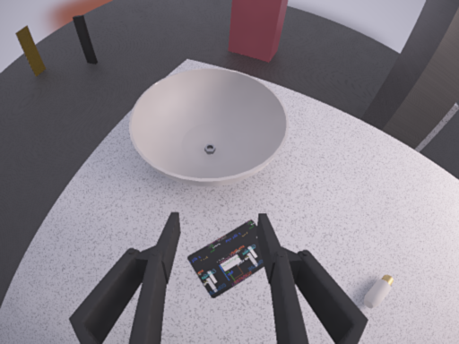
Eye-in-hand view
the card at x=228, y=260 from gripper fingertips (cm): 8
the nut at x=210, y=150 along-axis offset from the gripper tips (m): 0.13
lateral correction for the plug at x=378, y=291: right
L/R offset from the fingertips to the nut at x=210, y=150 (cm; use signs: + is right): -1
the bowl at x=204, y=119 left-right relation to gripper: left
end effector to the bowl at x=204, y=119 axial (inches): 7
